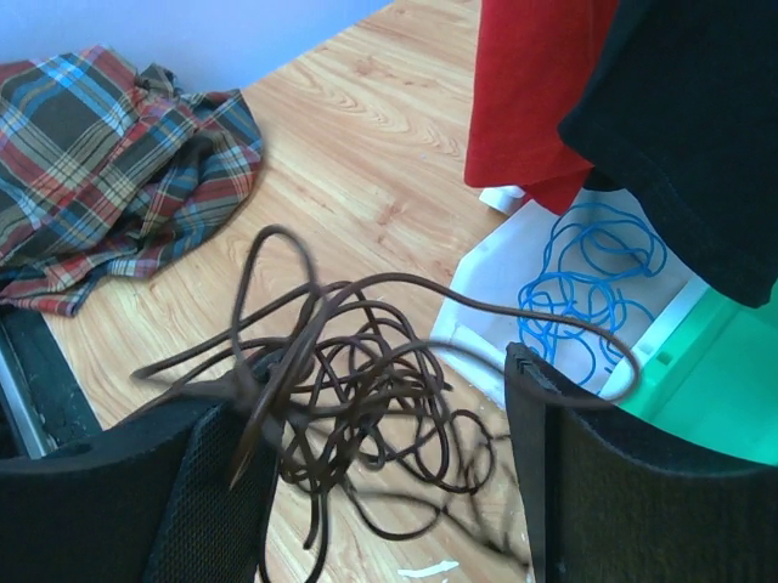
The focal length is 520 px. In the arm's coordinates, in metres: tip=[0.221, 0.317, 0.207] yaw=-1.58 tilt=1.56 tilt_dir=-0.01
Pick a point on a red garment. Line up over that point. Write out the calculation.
Red garment: pixel (541, 37)
Spot straight below the gripper: (462, 539)
Error right in the image ≈ 0.064 m
Error up in the image ≈ 0.160 m
Image right, in the arm's axes = (cos(yaw), sin(yaw)) = (cos(-1.58), sin(-1.58)) = (-0.009, -1.000)
Image up, in the arm's axes = (-sin(yaw), cos(yaw)) = (1.000, -0.009)
Move = error right × image right + error up × image up = 0.064 × (-0.009, -1.000) + 0.160 × (1.000, -0.009) = (0.159, -0.065) m
Target = tip + move = (0.221, 0.317) + (0.159, -0.065) = (0.380, 0.252) m
Distance to move = √(0.159² + (-0.065)²) = 0.172 m
Lined up already (within 0.02 m)? 0.172 ≥ 0.02, so no
